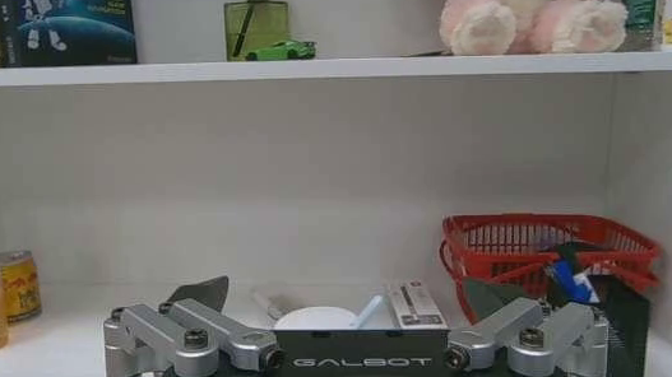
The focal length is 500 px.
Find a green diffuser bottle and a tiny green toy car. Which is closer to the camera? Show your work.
Green diffuser bottle: at (258, 23), depth ≈ 70.0 cm
Tiny green toy car: at (286, 50), depth ≈ 53.4 cm
Compare the depths: 53.4 < 70.0
Answer: tiny green toy car
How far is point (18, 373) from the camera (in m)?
0.57
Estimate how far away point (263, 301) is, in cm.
71.9
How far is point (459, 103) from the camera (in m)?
0.74
